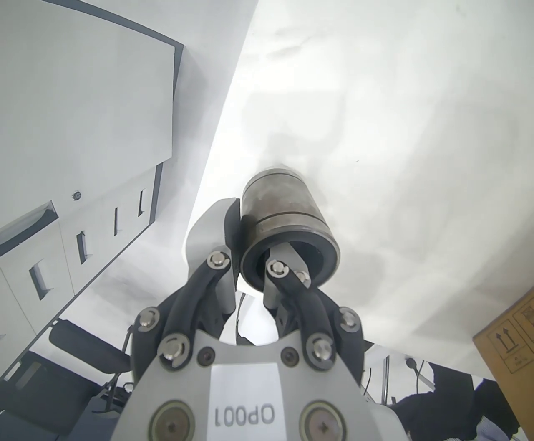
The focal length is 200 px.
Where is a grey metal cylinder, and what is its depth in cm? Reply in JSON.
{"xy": [283, 217], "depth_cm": 10.3}
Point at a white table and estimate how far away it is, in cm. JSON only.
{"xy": [375, 104], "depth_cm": 12.7}
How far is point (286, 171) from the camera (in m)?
0.15
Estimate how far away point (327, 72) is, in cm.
12.3
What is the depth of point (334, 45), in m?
0.12
